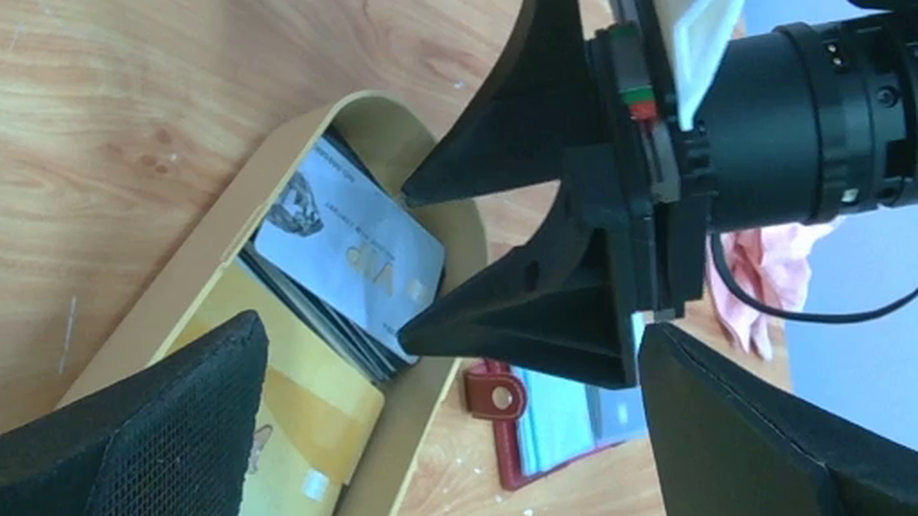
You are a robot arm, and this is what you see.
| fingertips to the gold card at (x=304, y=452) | 13.0 centimeters. |
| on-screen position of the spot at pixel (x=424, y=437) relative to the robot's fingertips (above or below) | Below. |
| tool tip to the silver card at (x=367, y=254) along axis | 9.9 centimeters. |
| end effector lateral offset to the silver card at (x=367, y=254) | Left by 3.6 centimeters. |
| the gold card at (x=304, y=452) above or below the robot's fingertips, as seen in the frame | Below. |
